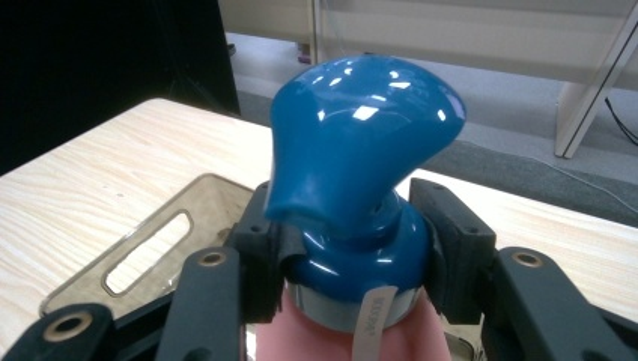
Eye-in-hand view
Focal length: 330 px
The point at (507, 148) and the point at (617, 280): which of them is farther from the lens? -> the point at (507, 148)
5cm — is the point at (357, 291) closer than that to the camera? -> no
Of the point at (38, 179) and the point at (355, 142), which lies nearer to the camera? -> the point at (355, 142)
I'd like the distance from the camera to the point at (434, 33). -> 142.2cm
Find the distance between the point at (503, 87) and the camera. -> 198.8cm
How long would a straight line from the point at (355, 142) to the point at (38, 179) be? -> 54.4cm
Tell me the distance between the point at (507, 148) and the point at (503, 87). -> 65.2cm
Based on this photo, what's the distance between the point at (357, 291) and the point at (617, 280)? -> 33.6cm
